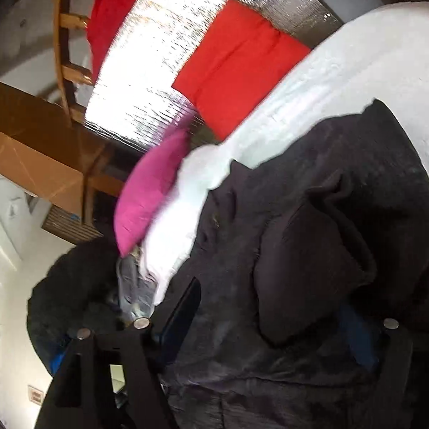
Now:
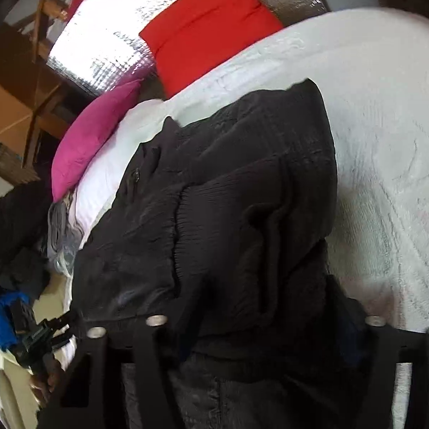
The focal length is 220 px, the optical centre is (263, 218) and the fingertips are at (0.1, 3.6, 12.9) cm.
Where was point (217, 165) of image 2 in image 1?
[309, 200]
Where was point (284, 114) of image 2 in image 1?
[366, 136]
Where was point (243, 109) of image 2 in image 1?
[318, 140]
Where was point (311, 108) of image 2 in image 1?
[386, 127]
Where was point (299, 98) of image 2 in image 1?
[375, 119]
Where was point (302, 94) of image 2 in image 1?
[376, 115]
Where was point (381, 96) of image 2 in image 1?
out of view
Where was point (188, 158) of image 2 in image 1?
[272, 197]
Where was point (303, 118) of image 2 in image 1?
[382, 139]
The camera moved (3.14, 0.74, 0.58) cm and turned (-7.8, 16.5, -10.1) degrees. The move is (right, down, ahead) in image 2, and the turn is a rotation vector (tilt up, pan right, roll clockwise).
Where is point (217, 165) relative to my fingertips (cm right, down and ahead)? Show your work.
Match in image 1: (309, 200)
Lens distortion: too large to triangulate
Estimated depth ≈ 16.4 cm
Right of the camera ≈ -3.5 cm
Down from the camera ≈ -4.1 cm
Offset = (right, down, depth) - fingertips = (-3.5, -4.1, 16.4) - (0.1, 3.6, 12.9) = (-3.6, -7.7, 3.5) cm
If I closed now, would that point be between the fingertips? no
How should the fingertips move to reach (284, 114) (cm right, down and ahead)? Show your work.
Match in image 1: (366, 136)
Lens distortion: too large to triangulate
Estimated depth ≈ 14.4 cm
Right of the camera ≈ 1.6 cm
Down from the camera ≈ -7.4 cm
Offset = (right, down, depth) - fingertips = (1.6, -7.4, 14.4) - (0.1, 3.6, 12.9) = (1.5, -11.0, 1.5) cm
If I closed now, would that point be between the fingertips? no
